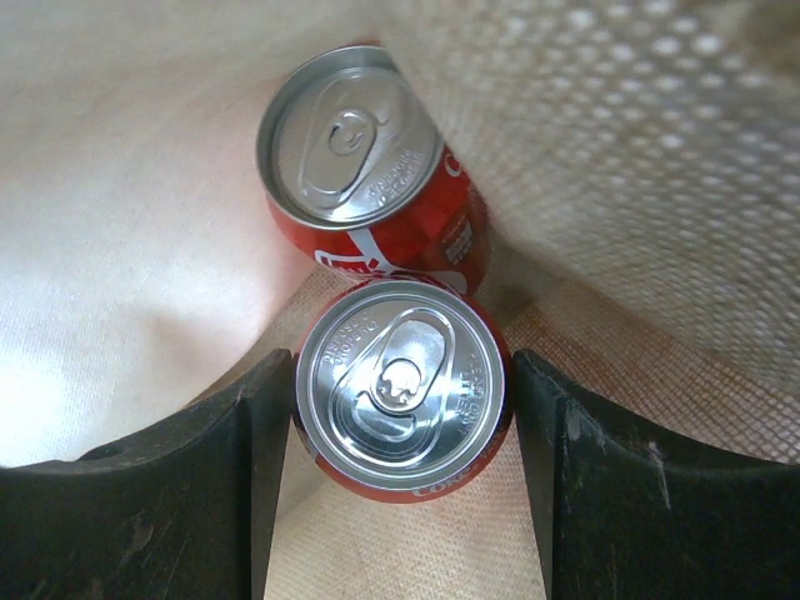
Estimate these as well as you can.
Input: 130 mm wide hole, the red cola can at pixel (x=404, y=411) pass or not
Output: yes
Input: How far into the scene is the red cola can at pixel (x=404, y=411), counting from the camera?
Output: 4.9 in
